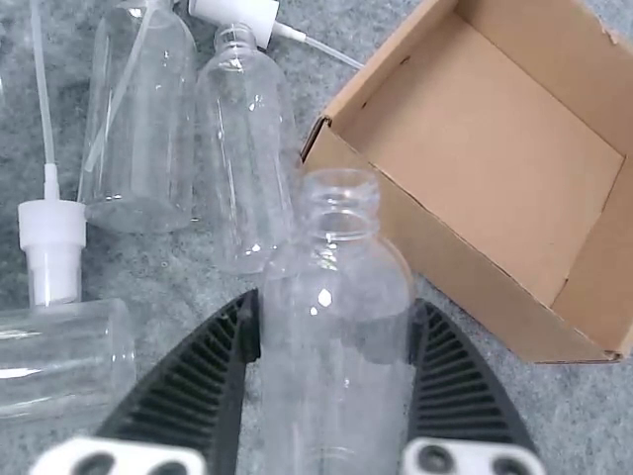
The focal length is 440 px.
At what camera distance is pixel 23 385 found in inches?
6.78

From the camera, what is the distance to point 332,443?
127mm

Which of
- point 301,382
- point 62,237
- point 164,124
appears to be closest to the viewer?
point 301,382

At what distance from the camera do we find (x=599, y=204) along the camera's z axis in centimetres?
27.2

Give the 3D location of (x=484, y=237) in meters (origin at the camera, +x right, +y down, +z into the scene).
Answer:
(0.088, 0.000, 0.249)

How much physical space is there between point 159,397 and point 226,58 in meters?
0.195

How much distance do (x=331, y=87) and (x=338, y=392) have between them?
180 mm

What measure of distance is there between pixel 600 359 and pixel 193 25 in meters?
0.257

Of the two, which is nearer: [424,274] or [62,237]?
[62,237]

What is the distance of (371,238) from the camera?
0.128 m

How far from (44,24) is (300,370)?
0.720ft

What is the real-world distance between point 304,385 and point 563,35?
0.855 ft

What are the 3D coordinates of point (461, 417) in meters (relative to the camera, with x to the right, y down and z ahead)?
(0.026, 0.035, 0.087)

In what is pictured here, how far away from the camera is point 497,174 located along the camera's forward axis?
261 millimetres

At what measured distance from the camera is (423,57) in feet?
0.912

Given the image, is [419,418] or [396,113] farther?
[396,113]

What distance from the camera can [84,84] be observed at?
0.216 meters

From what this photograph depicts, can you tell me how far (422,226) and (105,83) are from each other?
0.163 m

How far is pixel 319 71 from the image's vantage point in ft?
0.827

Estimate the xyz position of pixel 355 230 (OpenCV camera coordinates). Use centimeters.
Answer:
(0.8, -0.2, 12.5)

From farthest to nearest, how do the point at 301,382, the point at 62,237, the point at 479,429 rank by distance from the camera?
the point at 62,237 > the point at 301,382 > the point at 479,429

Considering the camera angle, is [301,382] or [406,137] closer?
[301,382]

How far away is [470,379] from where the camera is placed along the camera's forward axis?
0.097 meters
